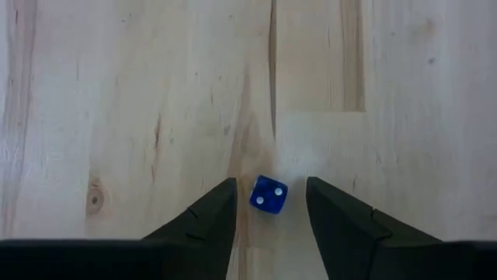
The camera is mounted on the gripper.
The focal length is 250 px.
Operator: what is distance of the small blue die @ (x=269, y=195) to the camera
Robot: Roughly 0.112 metres
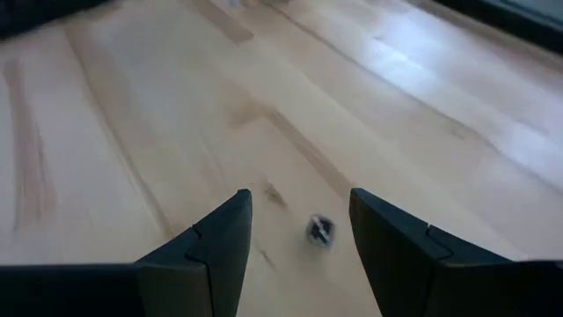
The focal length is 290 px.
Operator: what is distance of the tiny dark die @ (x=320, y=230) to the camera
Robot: Roughly 0.176 metres
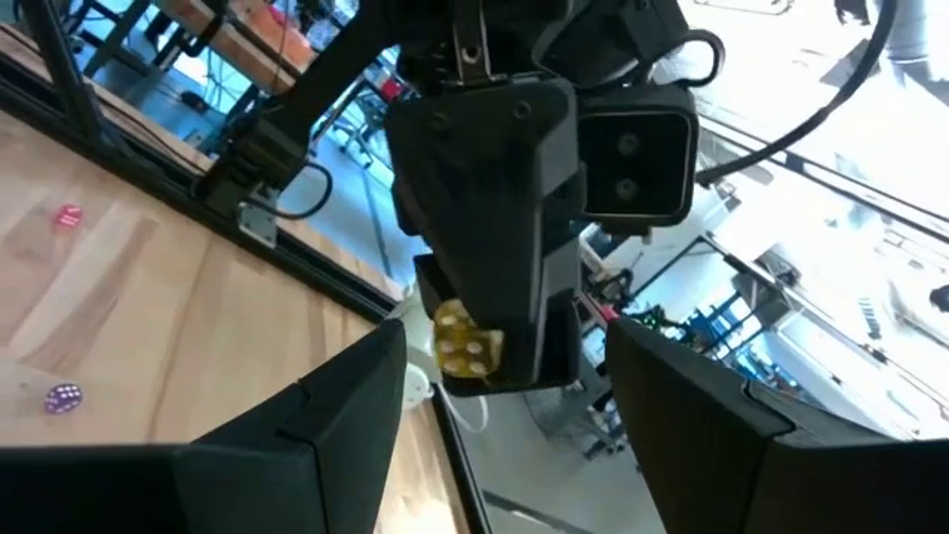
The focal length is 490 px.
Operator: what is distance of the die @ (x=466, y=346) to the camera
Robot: Roughly 0.105 metres
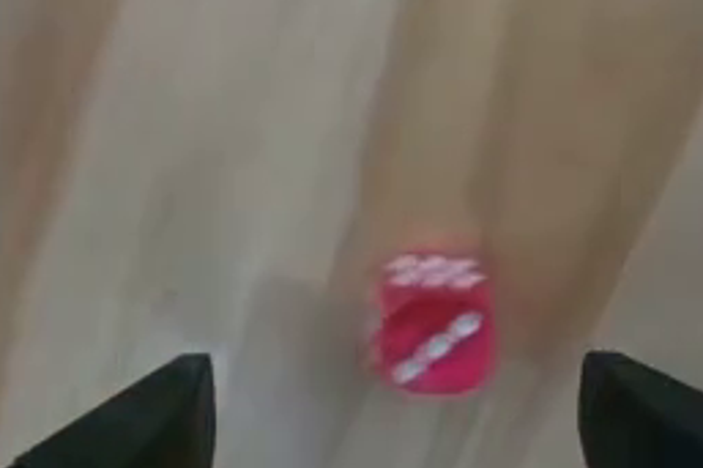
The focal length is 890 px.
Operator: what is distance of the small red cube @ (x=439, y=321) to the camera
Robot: Roughly 0.112 metres
